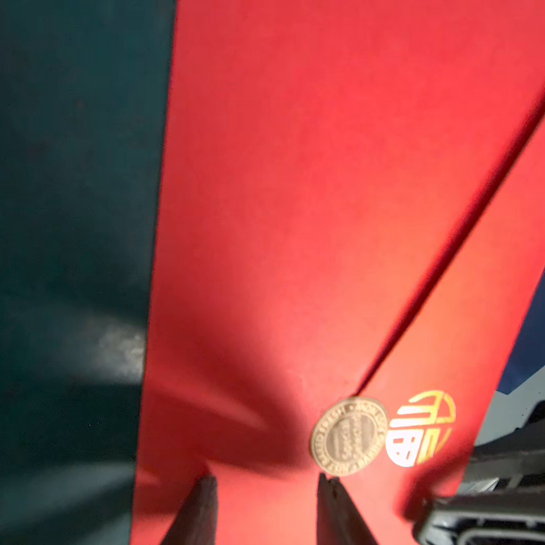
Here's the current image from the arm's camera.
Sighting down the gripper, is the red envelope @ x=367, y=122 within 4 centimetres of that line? No
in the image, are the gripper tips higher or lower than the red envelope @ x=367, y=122 The gripper tips are lower in the image.
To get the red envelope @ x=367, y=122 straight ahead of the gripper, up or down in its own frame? Go up.
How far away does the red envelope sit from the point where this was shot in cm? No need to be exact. I'd say 7 centimetres.
